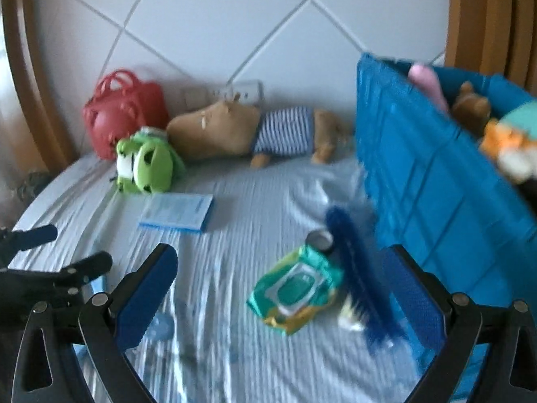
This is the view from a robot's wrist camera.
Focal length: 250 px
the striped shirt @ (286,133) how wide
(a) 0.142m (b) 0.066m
(a) 0.142m
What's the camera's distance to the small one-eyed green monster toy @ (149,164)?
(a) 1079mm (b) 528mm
(b) 528mm
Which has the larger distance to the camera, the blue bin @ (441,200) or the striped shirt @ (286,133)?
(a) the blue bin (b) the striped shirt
(b) the striped shirt
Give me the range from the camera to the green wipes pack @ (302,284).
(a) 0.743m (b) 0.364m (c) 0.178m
(b) 0.364m
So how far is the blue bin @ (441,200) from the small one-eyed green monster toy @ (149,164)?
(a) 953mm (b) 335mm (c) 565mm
(c) 565mm
